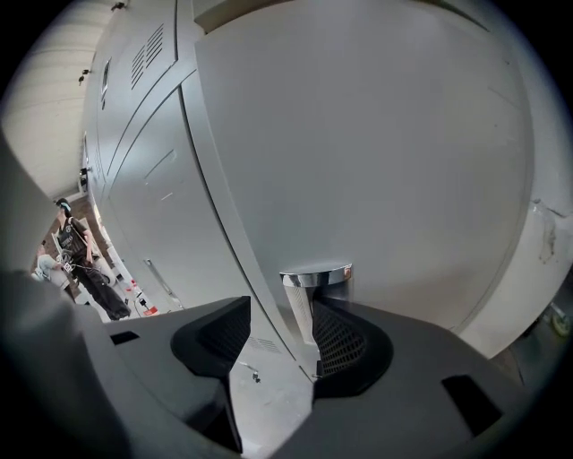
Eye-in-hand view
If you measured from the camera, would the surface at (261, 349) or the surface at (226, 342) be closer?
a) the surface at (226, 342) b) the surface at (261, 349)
a)
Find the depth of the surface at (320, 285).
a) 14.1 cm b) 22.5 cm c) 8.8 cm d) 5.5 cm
c)
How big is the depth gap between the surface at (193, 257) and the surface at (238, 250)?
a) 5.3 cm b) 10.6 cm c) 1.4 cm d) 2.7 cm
d)
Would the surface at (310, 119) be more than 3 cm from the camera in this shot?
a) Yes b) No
a)
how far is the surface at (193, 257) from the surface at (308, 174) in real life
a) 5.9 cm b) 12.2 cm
b)
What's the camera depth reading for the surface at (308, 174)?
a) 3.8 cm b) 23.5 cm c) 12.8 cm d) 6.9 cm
d)
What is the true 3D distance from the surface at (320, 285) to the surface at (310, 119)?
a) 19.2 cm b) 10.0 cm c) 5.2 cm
b)
